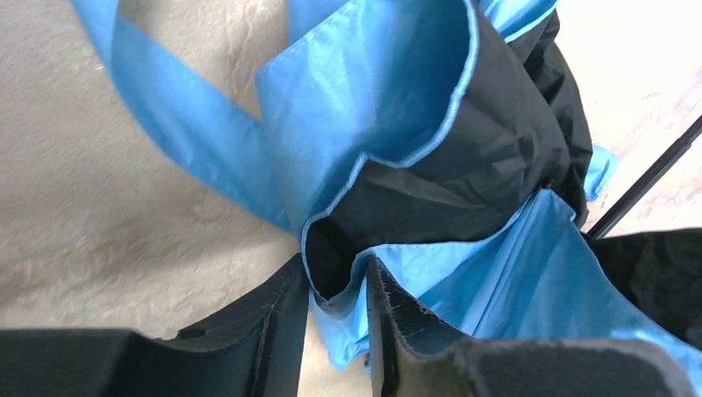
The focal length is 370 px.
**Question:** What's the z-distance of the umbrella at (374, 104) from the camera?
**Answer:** The camera is 11.5 cm from the umbrella at (374, 104).

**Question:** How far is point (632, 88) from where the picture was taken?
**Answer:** It's roughly 19.1 cm from the lens.

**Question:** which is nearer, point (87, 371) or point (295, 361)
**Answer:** It's point (87, 371).

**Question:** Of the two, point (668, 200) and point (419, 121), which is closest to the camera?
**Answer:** Point (419, 121) is closer.

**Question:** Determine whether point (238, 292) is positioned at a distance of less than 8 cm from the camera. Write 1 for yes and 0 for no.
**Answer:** 0

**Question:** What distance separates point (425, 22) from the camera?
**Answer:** The depth is 10.3 cm.

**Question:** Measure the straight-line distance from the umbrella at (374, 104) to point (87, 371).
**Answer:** Estimated: 9.9 cm.

